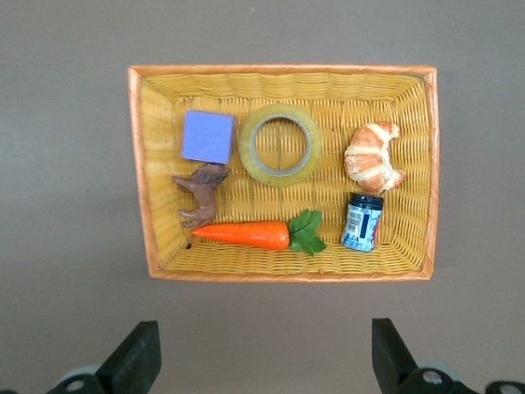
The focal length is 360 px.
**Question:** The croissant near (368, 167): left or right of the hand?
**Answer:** right

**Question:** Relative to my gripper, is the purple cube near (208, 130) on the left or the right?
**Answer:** left

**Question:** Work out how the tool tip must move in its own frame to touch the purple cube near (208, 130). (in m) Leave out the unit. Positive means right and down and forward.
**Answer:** (-0.091, -0.105, 0.314)

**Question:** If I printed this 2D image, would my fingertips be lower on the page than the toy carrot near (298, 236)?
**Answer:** Yes

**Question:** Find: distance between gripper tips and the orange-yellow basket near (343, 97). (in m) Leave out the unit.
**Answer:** 0.407

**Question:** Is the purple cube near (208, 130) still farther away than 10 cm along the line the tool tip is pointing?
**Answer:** Yes

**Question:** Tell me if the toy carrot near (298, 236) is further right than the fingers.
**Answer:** Yes

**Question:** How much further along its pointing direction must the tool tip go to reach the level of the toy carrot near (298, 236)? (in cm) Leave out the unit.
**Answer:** 35.5

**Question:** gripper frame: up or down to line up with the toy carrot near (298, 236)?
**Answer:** down

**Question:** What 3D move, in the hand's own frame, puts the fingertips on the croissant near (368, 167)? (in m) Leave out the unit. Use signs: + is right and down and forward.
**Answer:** (0.119, -0.056, 0.333)

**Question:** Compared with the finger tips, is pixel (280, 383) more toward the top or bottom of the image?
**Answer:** Bottom

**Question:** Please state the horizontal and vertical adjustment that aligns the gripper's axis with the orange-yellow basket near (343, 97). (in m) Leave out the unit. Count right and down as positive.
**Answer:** (0.089, -0.153)

